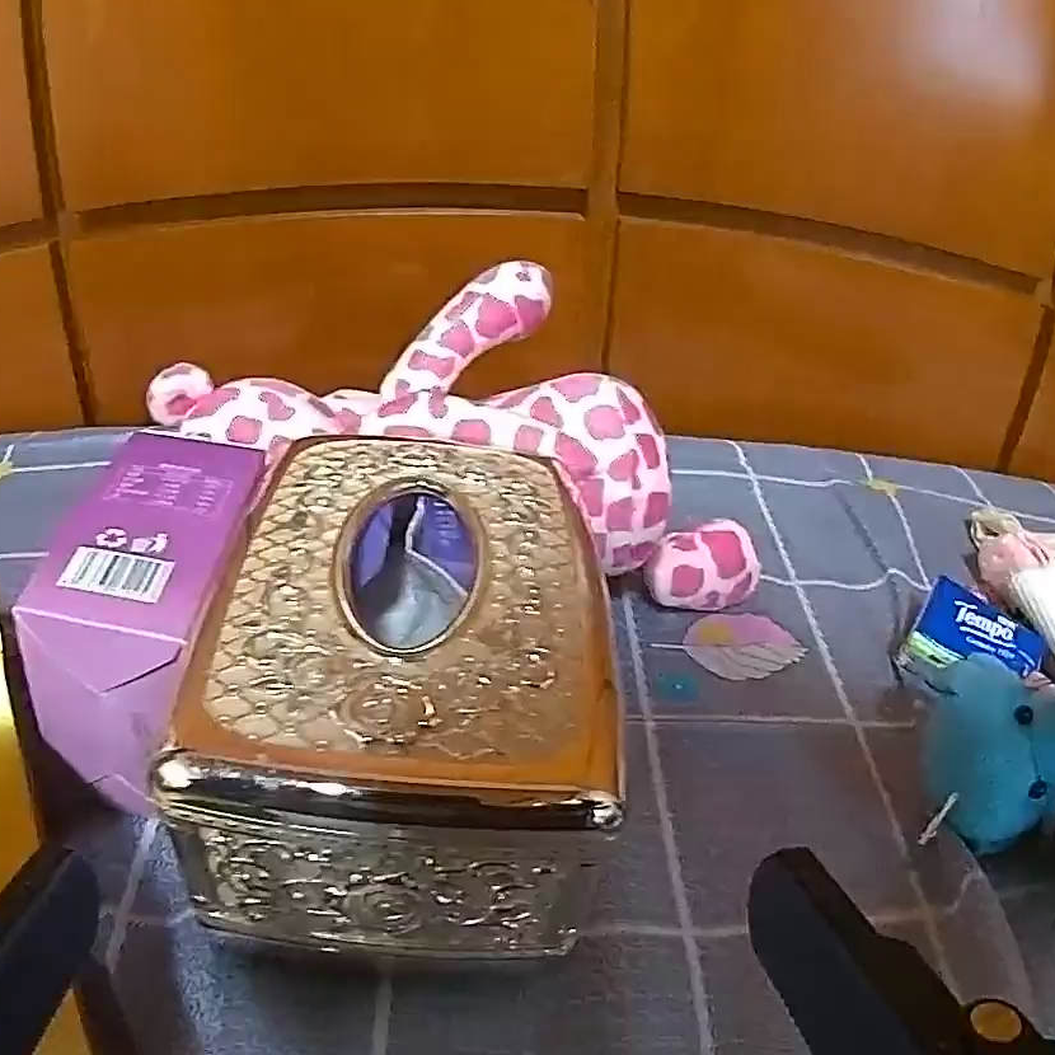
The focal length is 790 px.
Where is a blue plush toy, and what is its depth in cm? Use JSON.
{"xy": [997, 734], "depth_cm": 25.2}
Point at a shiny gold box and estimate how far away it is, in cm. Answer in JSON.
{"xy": [353, 791], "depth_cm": 17.8}
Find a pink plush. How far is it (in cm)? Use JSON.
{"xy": [601, 435], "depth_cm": 31.2}
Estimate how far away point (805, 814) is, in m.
0.288
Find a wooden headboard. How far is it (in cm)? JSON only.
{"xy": [969, 97], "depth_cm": 36.3}
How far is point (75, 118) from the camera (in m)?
0.423
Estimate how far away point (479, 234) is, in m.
0.479
